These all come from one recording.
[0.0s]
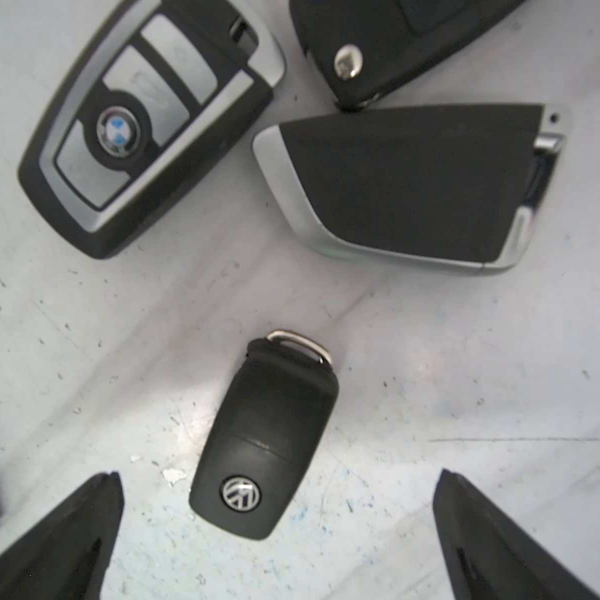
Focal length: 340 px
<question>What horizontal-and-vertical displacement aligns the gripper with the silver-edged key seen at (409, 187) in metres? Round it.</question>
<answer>To point right at the silver-edged key seen at (409, 187), I need to shift 0.03 m to the right and 0.07 m up.</answer>
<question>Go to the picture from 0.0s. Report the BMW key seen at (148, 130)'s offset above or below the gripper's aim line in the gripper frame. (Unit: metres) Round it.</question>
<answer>In the gripper's frame, the BMW key seen at (148, 130) sits relative to its pointing line, up or down, at 0.09 m up.</answer>
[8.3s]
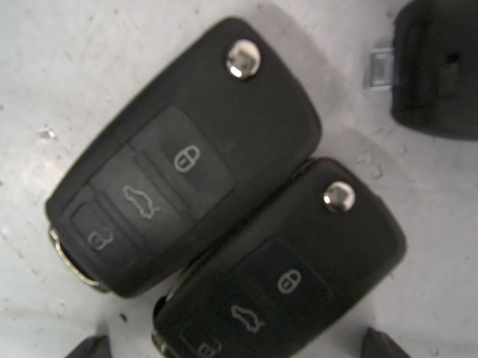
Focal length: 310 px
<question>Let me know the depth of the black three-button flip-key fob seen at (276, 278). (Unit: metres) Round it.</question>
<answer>The distance from the camera to the black three-button flip-key fob seen at (276, 278) comes out to 0.07 m.</answer>
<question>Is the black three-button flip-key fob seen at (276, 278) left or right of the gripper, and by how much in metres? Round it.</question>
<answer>Compared with the fingertips, the black three-button flip-key fob seen at (276, 278) sits off to the side by 0.01 m to the right.</answer>
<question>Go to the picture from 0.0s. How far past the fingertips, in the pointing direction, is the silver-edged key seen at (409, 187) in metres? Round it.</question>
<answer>The silver-edged key seen at (409, 187) lies ahead of the gripper tips, along the gripper axis, by 0.03 m.</answer>
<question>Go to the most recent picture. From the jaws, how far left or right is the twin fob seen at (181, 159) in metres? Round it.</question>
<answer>The TCP must translate sideways to align with the twin fob seen at (181, 159), by 0.01 m to the left.</answer>
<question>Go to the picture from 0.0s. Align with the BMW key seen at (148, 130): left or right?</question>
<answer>The BMW key seen at (148, 130) lies to the gripper's left.</answer>
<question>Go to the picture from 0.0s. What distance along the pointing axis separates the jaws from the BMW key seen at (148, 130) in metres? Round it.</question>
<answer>Moving straight along its axis, the tool tip reaches the level of the BMW key seen at (148, 130) after 0.03 m.</answer>
